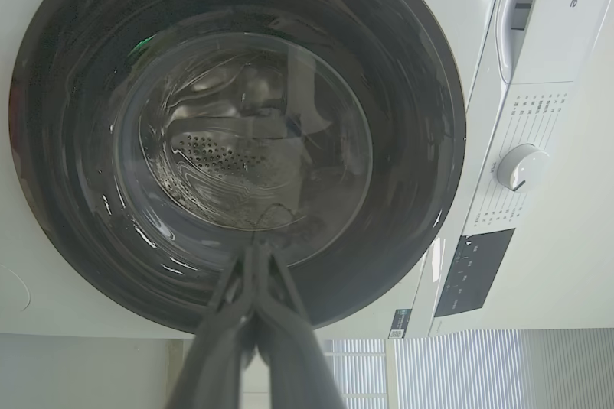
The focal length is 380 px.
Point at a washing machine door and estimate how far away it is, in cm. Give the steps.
Location: (75, 215)
Endpoints: (11, 147), (463, 147)
Size in the image = 463 - 11 = 452 px
Actual size: about 48.9 cm
Distance from the camera = focal length * actual size / size in the image = 380 * 48.9 / 452 = 41.1 cm
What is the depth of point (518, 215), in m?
0.509
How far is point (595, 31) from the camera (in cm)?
38.1
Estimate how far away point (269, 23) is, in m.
0.374
